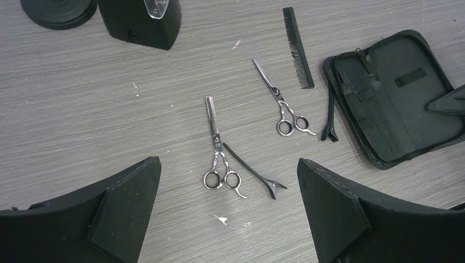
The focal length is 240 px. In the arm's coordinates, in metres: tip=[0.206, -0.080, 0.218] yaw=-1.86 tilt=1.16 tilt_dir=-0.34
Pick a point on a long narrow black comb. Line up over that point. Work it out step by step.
Long narrow black comb: at (301, 64)
Where the gripper would land: (210, 184)
Offset right in the picture ≈ 0.156 m
Offset up in the picture ≈ 0.211 m
Picture right, in the arm's axes = (cos(yaw), sin(yaw)) = (cos(-1.86), sin(-1.86)) = (-0.285, -0.958)
Picture up, in the arm's axes = (-sin(yaw), cos(yaw)) = (0.958, -0.285)
Move = offset right * picture right + offset up * picture up = 0.156 * (-0.285, -0.958) + 0.211 * (0.958, -0.285) = (0.158, -0.210) m
Target = tip + move = (0.206, -0.080) + (0.158, -0.210) = (0.364, -0.290) m
Length of the move = sqrt(0.158^2 + (-0.210)^2) = 0.263 m
Already lined up (within 0.02 m)? 0.263 >= 0.02, so no
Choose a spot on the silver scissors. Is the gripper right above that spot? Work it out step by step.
Silver scissors: at (293, 124)
Where the gripper would land: (210, 184)
Offset right in the picture ≈ 0.133 m
Offset up in the picture ≈ 0.097 m
Picture right, in the arm's axes = (cos(yaw), sin(yaw)) = (cos(-1.86), sin(-1.86)) = (-0.285, -0.958)
Picture up, in the arm's axes = (-sin(yaw), cos(yaw)) = (0.958, -0.285)
Move = offset right * picture right + offset up * picture up = 0.133 * (-0.285, -0.958) + 0.097 * (0.958, -0.285) = (0.055, -0.155) m
Target = tip + move = (0.206, -0.080) + (0.055, -0.155) = (0.261, -0.235) m
Length of the move = sqrt(0.055^2 + (-0.155)^2) = 0.164 m
Lined up (within 0.02 m)? 0.164 >= 0.02, so no
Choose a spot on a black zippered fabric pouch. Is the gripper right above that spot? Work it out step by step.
Black zippered fabric pouch: at (388, 79)
Where the gripper would land: (210, 184)
Offset right in the picture ≈ 0.317 m
Offset up in the picture ≈ 0.188 m
Picture right, in the arm's axes = (cos(yaw), sin(yaw)) = (cos(-1.86), sin(-1.86)) = (-0.285, -0.958)
Picture up, in the arm's axes = (-sin(yaw), cos(yaw)) = (0.958, -0.285)
Move = offset right * picture right + offset up * picture up = 0.317 * (-0.285, -0.958) + 0.188 * (0.958, -0.285) = (0.090, -0.357) m
Target = tip + move = (0.206, -0.080) + (0.090, -0.357) = (0.296, -0.437) m
Length of the move = sqrt(0.090^2 + (-0.357)^2) = 0.368 m
Lined up (within 0.02 m)? 0.368 >= 0.02, so no
